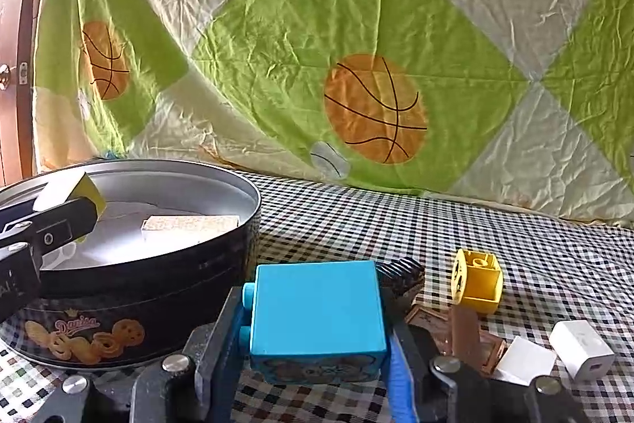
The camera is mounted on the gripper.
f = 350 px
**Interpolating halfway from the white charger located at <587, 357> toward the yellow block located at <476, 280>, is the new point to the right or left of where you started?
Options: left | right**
left

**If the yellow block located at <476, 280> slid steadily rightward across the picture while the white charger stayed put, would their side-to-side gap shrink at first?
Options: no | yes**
yes

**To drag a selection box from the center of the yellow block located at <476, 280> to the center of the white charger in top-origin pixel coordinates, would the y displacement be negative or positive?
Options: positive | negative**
positive

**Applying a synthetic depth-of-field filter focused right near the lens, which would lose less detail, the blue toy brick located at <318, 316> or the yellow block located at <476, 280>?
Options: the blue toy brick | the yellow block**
the blue toy brick

